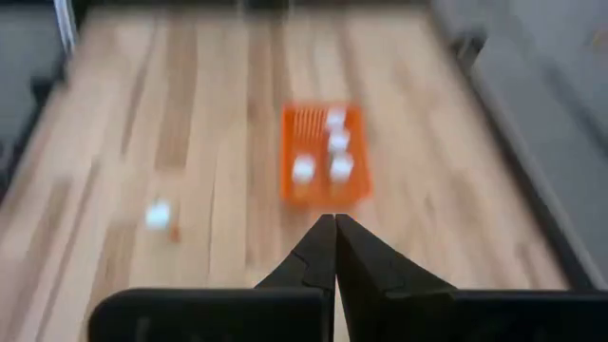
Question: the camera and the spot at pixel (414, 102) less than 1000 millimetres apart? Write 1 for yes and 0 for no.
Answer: 1

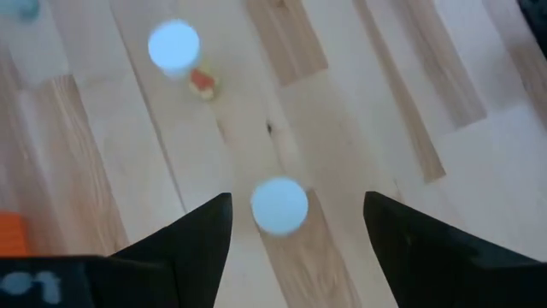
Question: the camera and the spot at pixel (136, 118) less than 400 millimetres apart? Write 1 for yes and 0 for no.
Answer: 1

